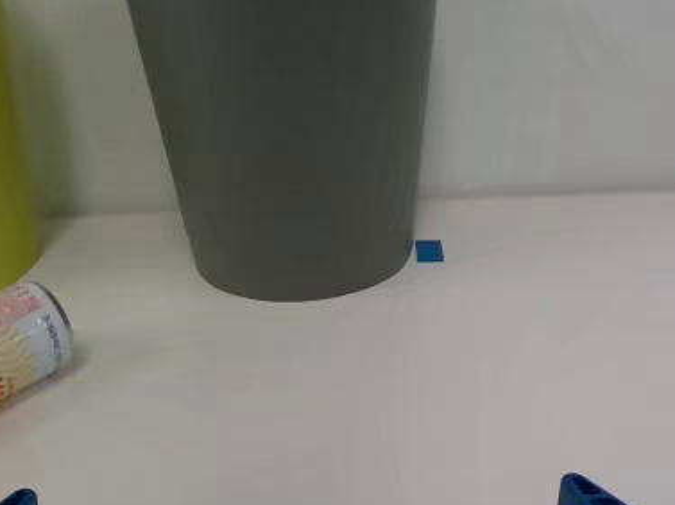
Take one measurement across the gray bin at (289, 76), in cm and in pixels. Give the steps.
Physical size ≈ 16.5 cm
Edge pixels: (155, 104), (427, 87)
Size in the image = √((427 − 155)² + (104 − 87)²) = 273 px
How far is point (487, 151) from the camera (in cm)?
57.8
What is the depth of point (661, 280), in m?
0.443
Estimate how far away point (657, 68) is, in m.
0.542
